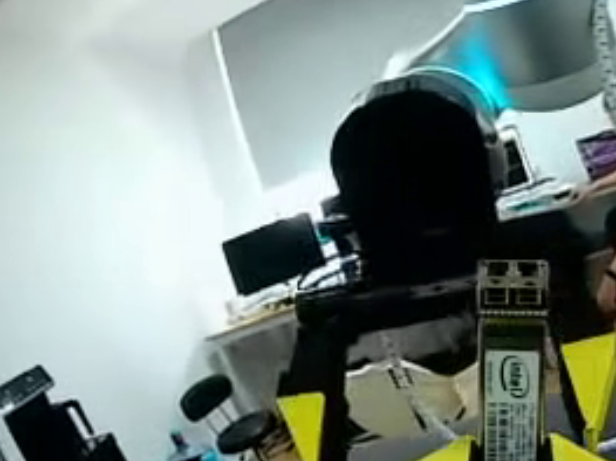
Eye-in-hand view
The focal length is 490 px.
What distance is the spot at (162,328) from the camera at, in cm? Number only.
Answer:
248
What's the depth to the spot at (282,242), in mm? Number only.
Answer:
2975
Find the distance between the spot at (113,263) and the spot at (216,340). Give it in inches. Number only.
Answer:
29
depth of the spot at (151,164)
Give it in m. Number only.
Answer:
2.84
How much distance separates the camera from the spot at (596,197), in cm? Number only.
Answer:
197
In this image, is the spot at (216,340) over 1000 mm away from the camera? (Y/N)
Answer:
Y.
